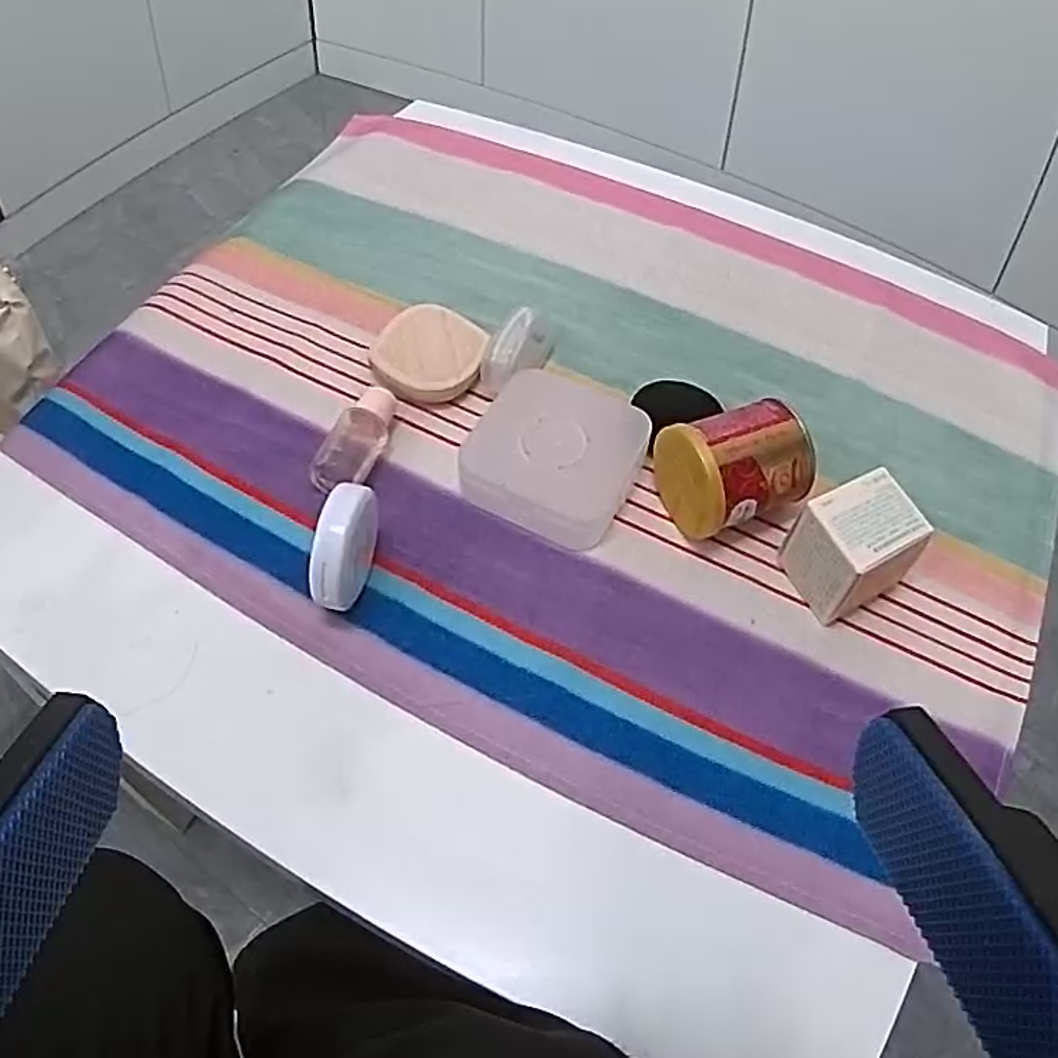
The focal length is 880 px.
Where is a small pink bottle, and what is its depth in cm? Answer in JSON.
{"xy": [353, 441], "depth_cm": 44.4}
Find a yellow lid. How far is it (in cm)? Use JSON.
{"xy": [691, 482], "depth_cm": 40.6}
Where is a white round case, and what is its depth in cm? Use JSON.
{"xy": [342, 545], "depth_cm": 36.5}
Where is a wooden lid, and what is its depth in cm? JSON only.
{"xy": [431, 352], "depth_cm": 49.0}
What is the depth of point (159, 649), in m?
0.389
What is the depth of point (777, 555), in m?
0.422
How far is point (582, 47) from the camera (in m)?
1.317
